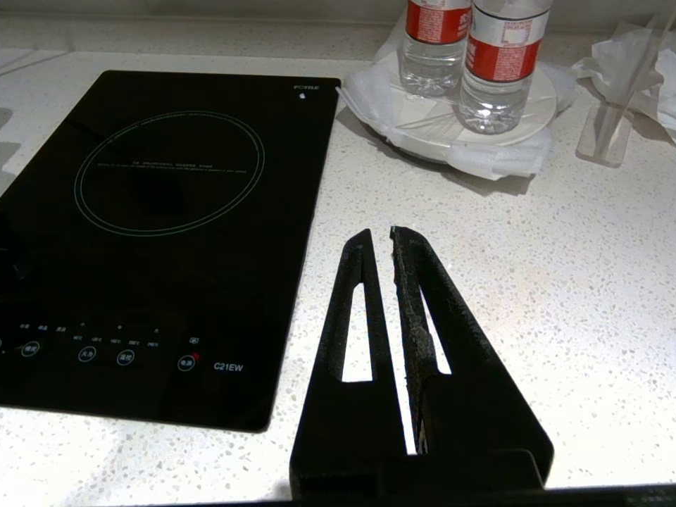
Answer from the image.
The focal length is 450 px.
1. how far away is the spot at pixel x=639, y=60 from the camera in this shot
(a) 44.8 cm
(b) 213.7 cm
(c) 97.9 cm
a
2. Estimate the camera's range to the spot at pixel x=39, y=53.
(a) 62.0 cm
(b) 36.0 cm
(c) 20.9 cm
a
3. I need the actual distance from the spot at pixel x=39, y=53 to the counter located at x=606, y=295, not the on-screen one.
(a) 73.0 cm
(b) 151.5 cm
a
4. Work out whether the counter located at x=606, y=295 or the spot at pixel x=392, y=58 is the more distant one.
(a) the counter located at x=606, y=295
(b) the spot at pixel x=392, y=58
b
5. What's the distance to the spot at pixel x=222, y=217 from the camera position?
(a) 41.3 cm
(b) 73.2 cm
a
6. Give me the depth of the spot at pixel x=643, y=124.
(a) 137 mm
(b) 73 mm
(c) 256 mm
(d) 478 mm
d
